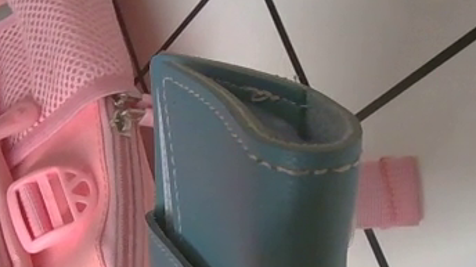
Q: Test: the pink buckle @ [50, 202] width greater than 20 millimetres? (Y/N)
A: Y
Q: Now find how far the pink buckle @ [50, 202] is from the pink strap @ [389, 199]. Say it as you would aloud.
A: One hundred forty-seven millimetres
